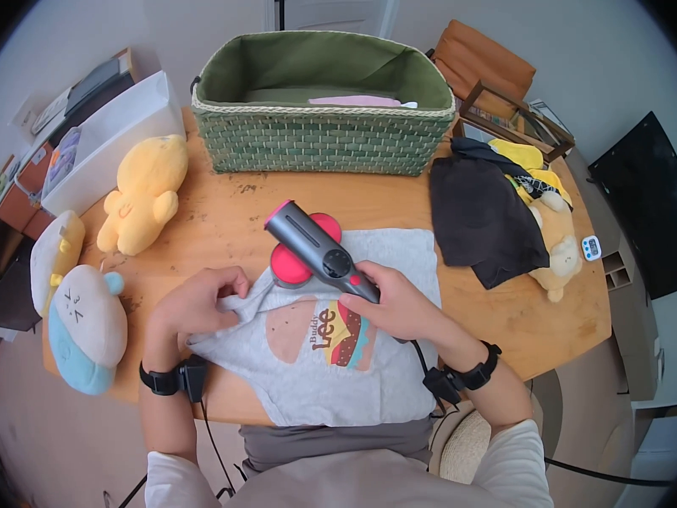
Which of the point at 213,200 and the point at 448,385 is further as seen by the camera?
the point at 213,200

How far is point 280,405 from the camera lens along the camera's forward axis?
0.32 m

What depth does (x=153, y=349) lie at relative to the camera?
24.1 cm

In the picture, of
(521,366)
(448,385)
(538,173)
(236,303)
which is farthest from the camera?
(538,173)

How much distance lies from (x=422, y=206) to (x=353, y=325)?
25.2 centimetres

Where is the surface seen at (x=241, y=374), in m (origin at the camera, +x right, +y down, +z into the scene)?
(-0.137, 0.168, 0.321)

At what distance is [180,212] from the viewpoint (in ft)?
1.35

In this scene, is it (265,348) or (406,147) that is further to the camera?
(406,147)

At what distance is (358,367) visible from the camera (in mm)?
350

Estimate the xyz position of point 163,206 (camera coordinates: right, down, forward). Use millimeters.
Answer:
(-276, -78, 339)

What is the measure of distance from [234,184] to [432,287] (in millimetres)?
387

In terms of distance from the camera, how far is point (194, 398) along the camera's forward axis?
0.942 ft

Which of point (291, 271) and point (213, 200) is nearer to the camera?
point (291, 271)

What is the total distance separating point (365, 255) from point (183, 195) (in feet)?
1.17

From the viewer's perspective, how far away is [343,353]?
14.05 inches

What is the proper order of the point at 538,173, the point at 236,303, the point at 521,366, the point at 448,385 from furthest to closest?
the point at 538,173
the point at 521,366
the point at 236,303
the point at 448,385

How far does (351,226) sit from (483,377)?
0.997ft

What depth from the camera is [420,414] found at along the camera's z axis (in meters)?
0.34

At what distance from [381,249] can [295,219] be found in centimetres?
16.0

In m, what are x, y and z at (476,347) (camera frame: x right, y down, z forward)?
(0.174, 0.116, 0.278)

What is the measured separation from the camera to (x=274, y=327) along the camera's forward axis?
1.182 ft

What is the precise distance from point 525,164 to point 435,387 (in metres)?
0.55

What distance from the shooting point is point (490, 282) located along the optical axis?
411 mm
